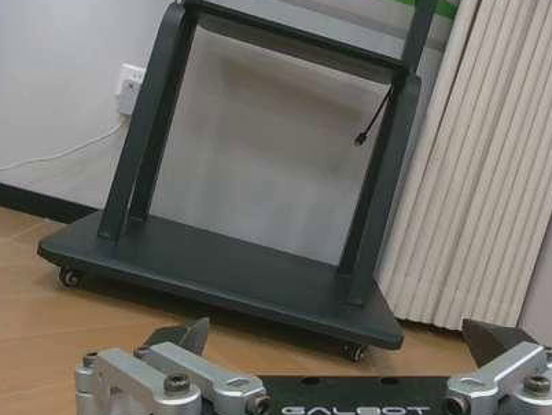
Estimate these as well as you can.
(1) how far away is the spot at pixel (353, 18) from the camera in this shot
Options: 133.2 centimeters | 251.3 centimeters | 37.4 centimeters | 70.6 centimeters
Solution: 133.2 centimeters
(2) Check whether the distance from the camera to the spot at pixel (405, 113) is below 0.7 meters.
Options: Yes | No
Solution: No
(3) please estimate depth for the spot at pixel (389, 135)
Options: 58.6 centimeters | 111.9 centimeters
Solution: 111.9 centimeters
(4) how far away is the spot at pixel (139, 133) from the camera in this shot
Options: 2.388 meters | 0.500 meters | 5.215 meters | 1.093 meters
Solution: 1.093 meters
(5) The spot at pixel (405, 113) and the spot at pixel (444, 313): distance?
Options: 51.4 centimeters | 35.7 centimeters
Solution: 51.4 centimeters
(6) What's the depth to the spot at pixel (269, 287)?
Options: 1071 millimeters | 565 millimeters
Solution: 1071 millimeters
